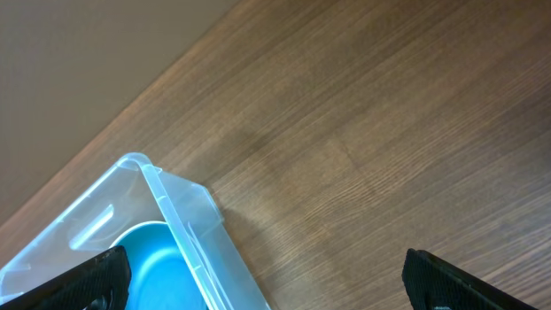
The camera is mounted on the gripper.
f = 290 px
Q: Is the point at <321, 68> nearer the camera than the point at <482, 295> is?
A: Nope
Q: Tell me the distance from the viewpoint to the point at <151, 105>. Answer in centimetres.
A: 50.3 centimetres
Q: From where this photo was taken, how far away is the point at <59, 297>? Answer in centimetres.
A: 6.3 centimetres
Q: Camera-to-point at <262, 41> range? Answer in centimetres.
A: 45.0 centimetres
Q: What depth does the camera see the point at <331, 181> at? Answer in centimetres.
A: 36.9 centimetres
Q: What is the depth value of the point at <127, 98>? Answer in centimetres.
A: 51.2 centimetres
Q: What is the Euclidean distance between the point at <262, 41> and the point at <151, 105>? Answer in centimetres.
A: 22.4 centimetres
